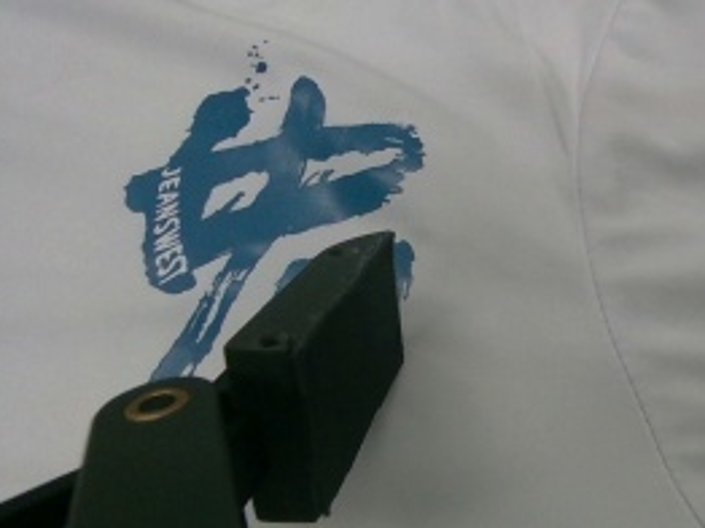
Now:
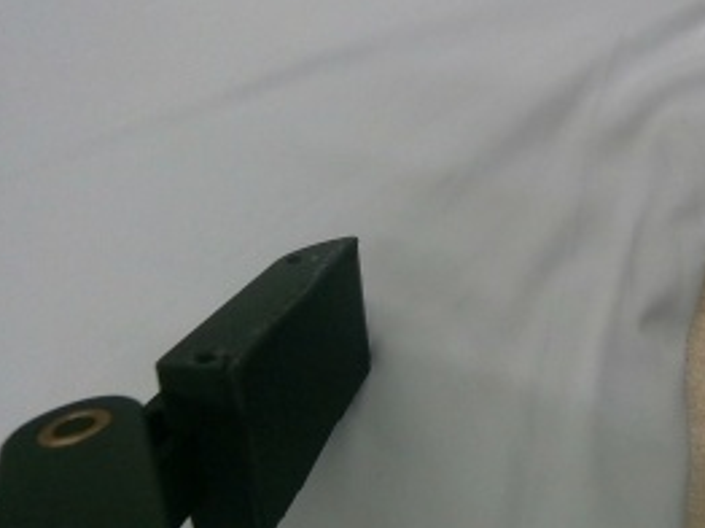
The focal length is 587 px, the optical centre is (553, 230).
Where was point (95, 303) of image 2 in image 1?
out of view
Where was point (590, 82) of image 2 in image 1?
out of view
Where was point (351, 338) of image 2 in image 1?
on the gripper
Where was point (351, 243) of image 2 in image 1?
on the gripper
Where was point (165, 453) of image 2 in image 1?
on the gripper
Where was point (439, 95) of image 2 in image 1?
out of view
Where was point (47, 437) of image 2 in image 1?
on the gripper
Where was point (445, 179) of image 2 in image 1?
out of view
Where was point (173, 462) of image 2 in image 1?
on the gripper
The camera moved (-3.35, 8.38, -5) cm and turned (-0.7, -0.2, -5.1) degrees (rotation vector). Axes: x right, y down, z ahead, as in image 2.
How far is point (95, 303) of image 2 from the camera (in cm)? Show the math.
In image 1: out of view, so can't triangulate
Depth by eye ≈ 11.0 cm
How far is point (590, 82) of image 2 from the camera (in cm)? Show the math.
In image 1: out of view, so can't triangulate
Depth by eye ≈ 14.0 cm
